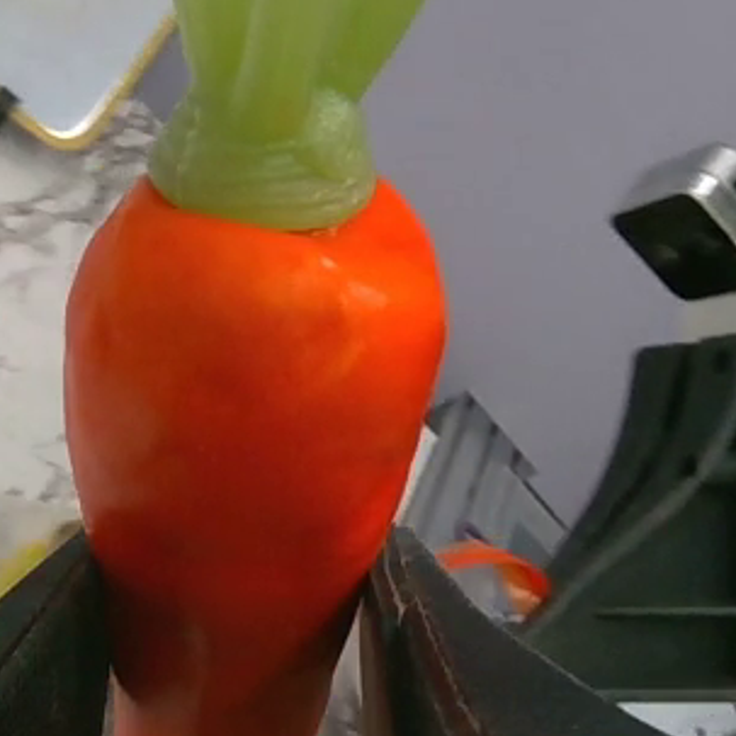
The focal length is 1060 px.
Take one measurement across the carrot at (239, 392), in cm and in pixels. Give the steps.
Actual size ≈ 3.7 cm
Endpoints: (67, 372), (424, 414)
Size in pixels = √((424 - 67)² + (414 - 372)²) = 359 px
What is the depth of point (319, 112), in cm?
9.7
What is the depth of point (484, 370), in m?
0.80
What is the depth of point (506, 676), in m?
0.09
